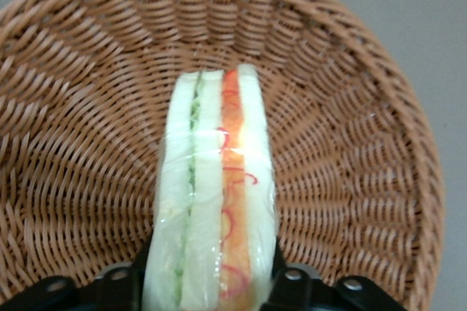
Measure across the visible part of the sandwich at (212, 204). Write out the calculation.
True span: about 4.9 cm
Edges: (155, 198), (276, 211)
Apparent span = sqrt((276 - 155)^2 + (211 - 198)^2) = 122 px
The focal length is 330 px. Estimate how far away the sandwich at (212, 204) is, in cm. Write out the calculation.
Distance from the camera = focal length * true span / apparent span = 330 * 4.9 / 122 = 13.3 cm
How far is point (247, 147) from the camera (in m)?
0.139
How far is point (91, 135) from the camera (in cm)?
21.1
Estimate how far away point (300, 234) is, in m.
0.225
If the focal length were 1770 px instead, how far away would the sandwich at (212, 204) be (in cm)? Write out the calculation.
Distance from the camera = focal length * true span / apparent span = 1770 * 4.9 / 122 = 71.1 cm
